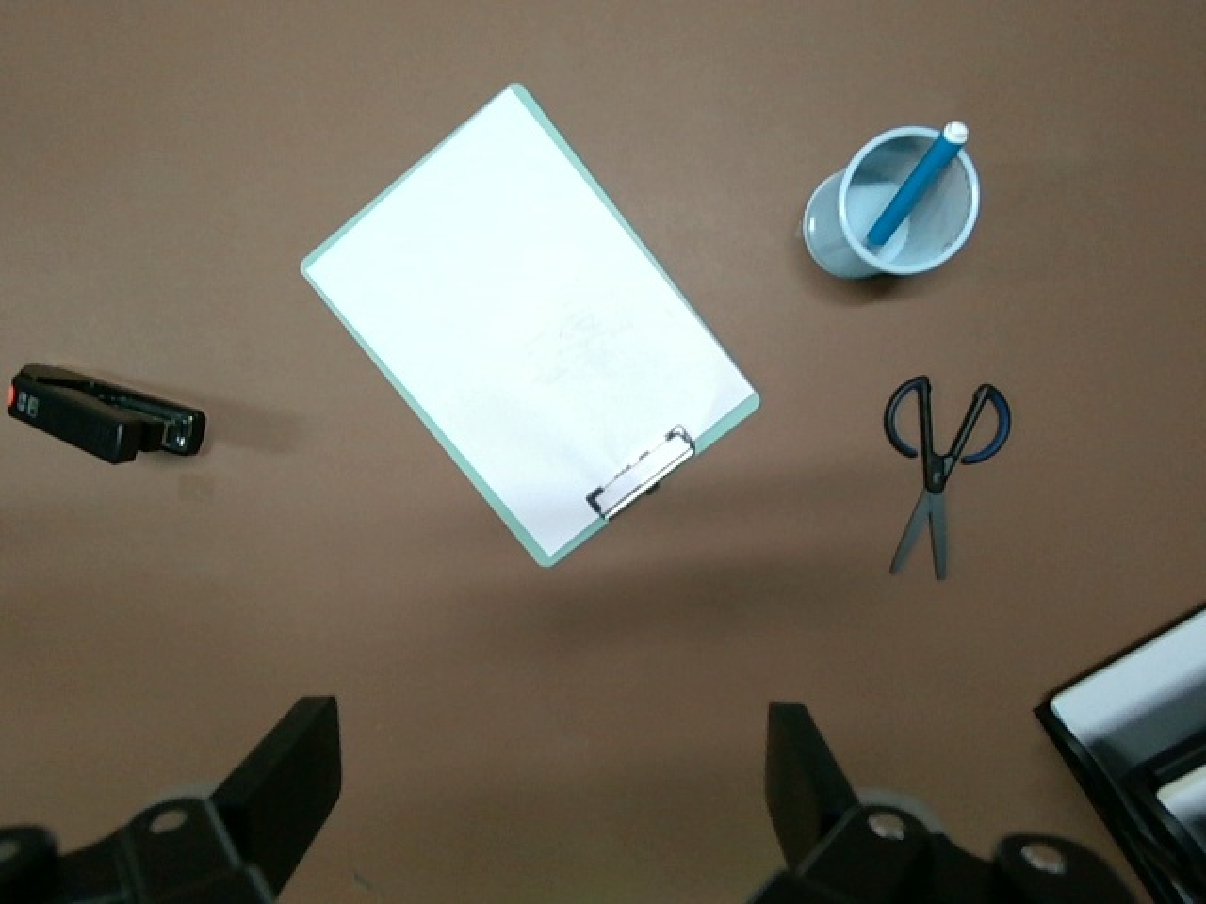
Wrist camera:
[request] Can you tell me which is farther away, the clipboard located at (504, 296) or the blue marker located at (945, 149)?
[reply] clipboard
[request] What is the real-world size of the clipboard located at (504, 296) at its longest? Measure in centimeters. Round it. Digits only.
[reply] 31
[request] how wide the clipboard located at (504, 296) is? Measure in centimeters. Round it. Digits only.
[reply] 22
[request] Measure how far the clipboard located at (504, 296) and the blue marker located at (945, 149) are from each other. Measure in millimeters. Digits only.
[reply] 318
